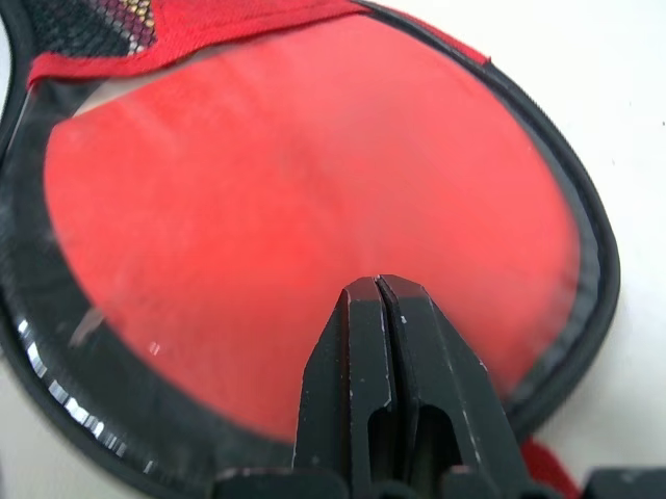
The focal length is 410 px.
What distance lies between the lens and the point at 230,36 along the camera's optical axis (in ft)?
0.452

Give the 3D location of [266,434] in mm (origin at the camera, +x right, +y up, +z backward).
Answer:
(-14, -40, -89)

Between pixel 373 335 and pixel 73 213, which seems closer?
pixel 373 335

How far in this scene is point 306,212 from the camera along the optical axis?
11.7 cm

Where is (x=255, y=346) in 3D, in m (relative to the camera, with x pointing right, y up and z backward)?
(-0.018, -0.023, -0.098)

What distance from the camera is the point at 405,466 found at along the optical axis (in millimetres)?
62

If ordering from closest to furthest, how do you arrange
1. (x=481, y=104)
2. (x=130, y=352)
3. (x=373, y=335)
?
(x=373, y=335) < (x=130, y=352) < (x=481, y=104)

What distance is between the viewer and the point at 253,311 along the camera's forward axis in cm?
10.2

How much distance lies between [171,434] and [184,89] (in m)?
0.101

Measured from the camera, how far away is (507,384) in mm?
96

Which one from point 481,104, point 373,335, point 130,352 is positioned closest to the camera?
point 373,335

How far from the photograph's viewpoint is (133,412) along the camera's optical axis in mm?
90

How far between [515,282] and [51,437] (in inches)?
4.48

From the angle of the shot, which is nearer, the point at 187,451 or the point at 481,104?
the point at 187,451

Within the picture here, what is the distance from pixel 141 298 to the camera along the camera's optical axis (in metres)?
0.102

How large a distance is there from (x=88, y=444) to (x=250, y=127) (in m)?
0.091

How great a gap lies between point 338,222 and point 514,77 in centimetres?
9.2

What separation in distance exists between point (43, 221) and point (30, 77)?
0.167ft

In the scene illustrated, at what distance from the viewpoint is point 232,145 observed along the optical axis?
4.83 inches

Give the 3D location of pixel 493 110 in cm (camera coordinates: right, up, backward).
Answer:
(5.5, 4.7, -13.8)

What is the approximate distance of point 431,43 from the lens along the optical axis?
0.149 metres

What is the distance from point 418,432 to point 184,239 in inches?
3.04
